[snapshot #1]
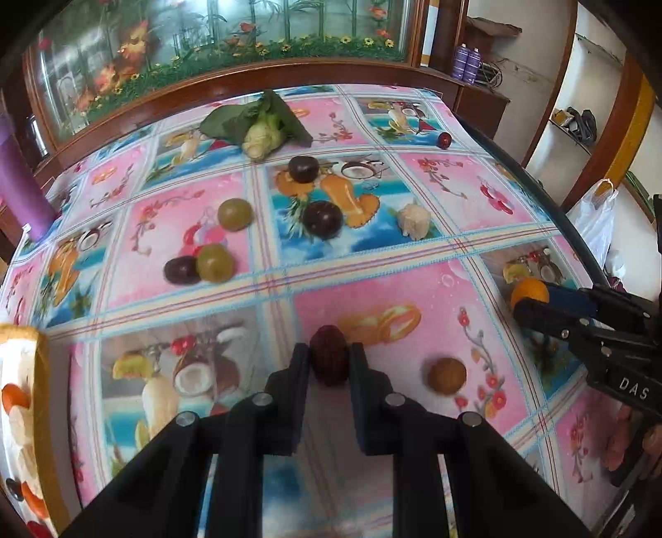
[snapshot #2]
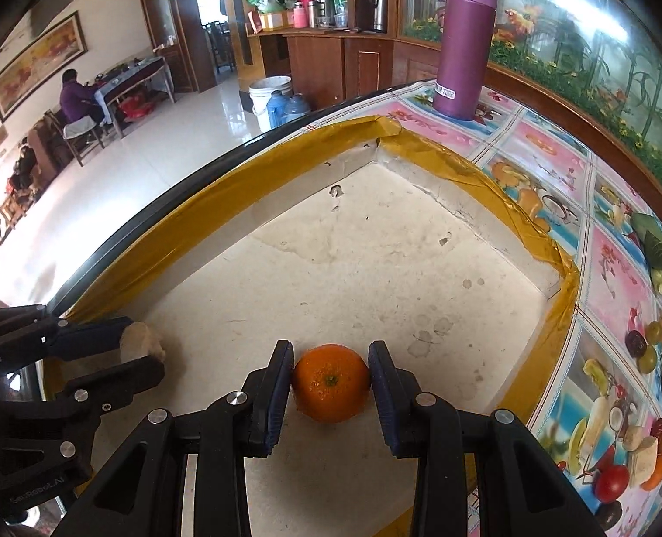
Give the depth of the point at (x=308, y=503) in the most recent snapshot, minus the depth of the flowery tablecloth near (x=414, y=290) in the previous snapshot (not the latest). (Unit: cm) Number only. -6.5
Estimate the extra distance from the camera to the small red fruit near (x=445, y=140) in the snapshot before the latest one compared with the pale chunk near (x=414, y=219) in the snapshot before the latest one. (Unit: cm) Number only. 9.3
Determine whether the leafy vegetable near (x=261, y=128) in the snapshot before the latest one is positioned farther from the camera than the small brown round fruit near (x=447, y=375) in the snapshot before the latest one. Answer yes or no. yes
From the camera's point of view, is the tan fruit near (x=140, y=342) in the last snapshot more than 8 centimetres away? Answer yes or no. yes
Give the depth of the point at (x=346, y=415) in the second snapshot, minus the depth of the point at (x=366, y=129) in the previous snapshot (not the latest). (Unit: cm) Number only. -17.8
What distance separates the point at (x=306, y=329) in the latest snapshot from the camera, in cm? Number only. 14.1
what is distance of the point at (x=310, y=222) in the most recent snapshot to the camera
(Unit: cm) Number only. 17.9
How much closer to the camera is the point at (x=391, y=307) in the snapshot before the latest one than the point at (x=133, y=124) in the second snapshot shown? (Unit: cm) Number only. 221.0
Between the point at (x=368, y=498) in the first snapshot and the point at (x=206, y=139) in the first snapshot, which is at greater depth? point at (x=206, y=139) in the first snapshot
